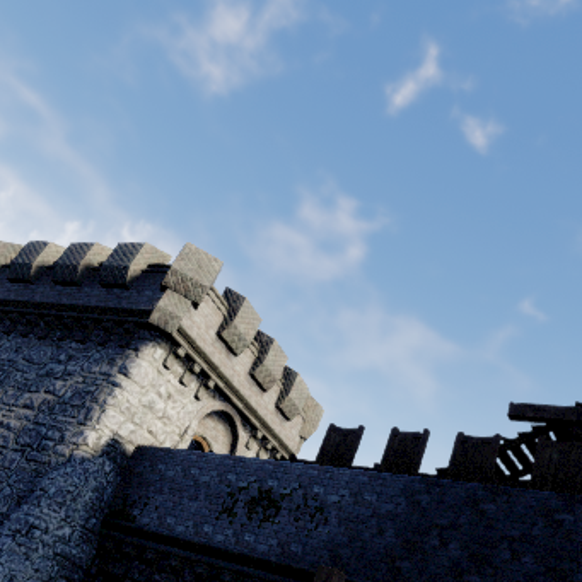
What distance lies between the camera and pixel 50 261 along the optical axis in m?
23.8

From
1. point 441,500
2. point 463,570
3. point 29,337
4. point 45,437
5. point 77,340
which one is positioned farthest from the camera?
point 29,337

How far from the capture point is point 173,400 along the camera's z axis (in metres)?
19.5

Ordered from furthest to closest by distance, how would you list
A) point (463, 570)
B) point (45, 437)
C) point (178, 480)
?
point (45, 437) → point (178, 480) → point (463, 570)

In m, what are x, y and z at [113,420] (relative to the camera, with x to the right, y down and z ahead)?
(-5.40, 4.17, 17.45)

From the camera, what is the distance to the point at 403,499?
37.0ft

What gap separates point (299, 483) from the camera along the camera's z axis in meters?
13.2

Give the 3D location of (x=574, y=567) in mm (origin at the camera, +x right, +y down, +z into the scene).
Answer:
(5025, 4895, 8412)

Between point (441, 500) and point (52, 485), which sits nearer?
point (441, 500)

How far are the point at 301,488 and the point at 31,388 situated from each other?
11.1m

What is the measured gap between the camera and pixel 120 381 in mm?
18120

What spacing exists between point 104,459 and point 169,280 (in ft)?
20.1

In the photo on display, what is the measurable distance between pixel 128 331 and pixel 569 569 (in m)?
15.3

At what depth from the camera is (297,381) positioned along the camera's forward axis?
24421 millimetres

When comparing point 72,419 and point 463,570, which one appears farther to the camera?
point 72,419

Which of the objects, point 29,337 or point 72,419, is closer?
point 72,419

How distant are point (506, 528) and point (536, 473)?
6.17ft

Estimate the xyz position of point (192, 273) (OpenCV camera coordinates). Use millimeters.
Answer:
(-3188, -367, 19497)

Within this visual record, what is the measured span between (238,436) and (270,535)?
9911 mm

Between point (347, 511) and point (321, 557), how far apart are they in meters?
1.17

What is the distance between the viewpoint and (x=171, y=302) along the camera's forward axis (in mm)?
19104

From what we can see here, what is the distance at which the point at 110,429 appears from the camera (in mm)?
17307

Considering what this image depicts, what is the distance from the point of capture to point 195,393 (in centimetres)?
2040
